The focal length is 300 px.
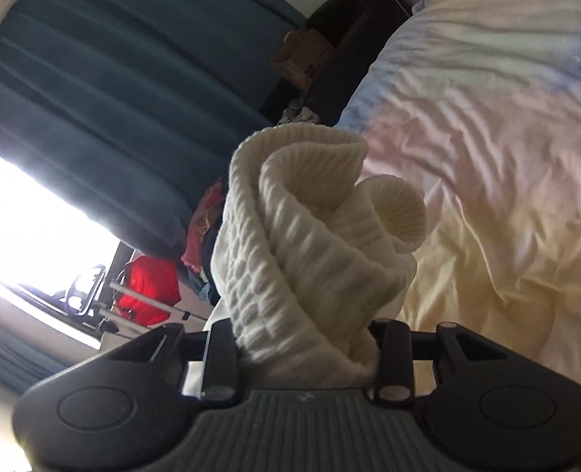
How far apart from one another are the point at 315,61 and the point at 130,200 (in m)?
1.149

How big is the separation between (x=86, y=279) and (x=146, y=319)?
34.2 cm

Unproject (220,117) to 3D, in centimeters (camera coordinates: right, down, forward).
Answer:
(-37.3, -62.4, 148.4)

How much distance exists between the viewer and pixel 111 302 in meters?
1.175

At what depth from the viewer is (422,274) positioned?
0.332 meters

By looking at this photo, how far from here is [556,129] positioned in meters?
0.232

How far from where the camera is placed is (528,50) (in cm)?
28.1

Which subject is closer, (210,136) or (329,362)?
(329,362)

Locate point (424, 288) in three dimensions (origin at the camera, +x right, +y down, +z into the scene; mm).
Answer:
(154, 61, 323)

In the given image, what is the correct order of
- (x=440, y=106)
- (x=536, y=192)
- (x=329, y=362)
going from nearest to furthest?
(x=329, y=362)
(x=536, y=192)
(x=440, y=106)

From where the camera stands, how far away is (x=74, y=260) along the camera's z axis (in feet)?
5.026

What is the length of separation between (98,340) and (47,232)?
770mm

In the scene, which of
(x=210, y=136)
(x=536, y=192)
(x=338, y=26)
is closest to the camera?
(x=536, y=192)

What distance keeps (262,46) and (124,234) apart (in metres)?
1.265

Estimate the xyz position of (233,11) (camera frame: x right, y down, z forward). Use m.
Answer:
(-0.339, -1.252, 1.339)

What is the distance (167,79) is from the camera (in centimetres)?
132.7

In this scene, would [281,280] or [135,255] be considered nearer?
[281,280]

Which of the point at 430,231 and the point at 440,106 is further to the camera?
the point at 440,106

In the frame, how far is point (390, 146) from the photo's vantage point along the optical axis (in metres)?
0.463

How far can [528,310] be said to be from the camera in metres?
0.213

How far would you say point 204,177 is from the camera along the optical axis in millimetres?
1537

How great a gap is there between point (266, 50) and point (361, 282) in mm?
1751

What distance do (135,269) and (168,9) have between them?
1.372 metres
